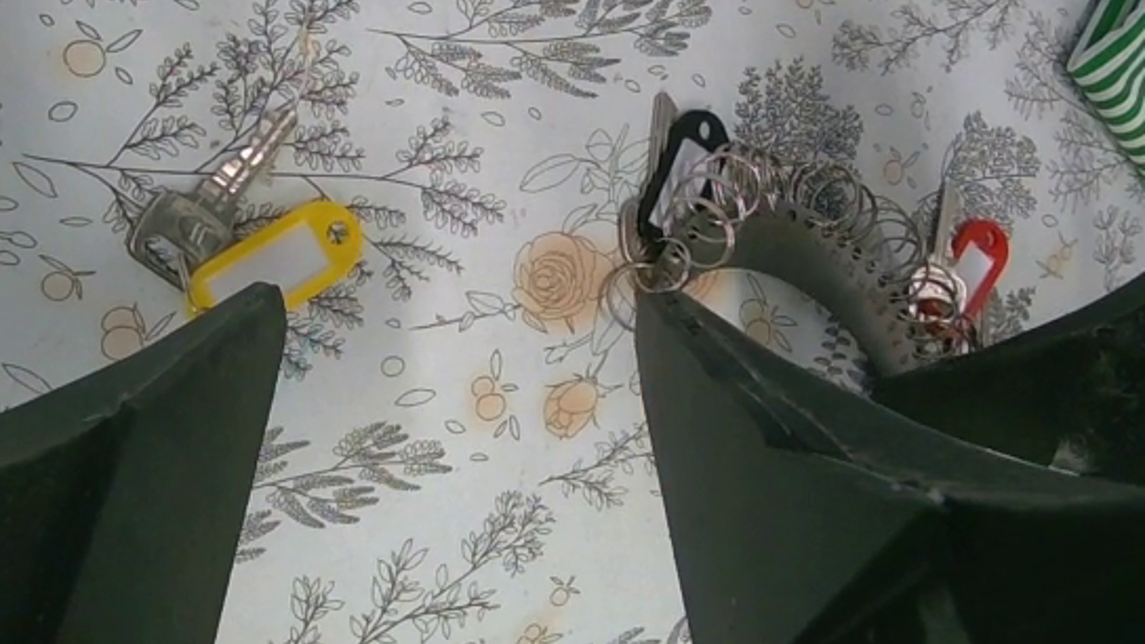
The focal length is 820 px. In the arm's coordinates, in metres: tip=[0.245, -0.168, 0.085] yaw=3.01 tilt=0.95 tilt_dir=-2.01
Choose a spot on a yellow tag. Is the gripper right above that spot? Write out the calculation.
Yellow tag: at (306, 251)
Where the gripper would land: (350, 276)
Offset right in the picture ≈ -0.012 m
Offset up in the picture ≈ 0.006 m
Picture right, in the arm's axes = (cos(yaw), sin(yaw)) = (cos(3.01), sin(3.01)) = (-0.991, 0.131)
Picture up, in the arm's axes = (-sin(yaw), cos(yaw)) = (-0.131, -0.991)
Move = offset right · picture right + offset up · picture up = -0.012 · (-0.991, 0.131) + 0.006 · (-0.131, -0.991) = (0.011, -0.008) m
New position = tip + move = (0.245, -0.168) + (0.011, -0.008) = (0.256, -0.176) m
Length of the move = √(0.011² + (-0.008)²) = 0.014 m
Lined up (within 0.02 m)? 0.014 < 0.02, so yes
